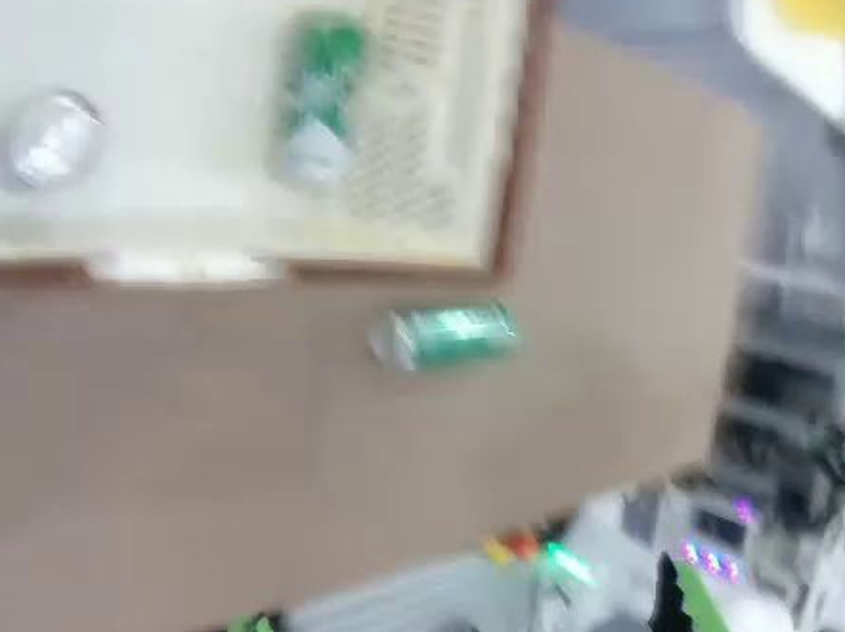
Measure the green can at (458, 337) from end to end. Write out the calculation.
Actual span ≈ 13.8 cm
Opposite edges: (372, 343), (516, 333)
Span in pixels = √((516 - 372)² + (343 - 333)²) = 144 px
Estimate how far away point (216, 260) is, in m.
0.300
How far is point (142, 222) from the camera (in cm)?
44.5
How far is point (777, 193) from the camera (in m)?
2.819
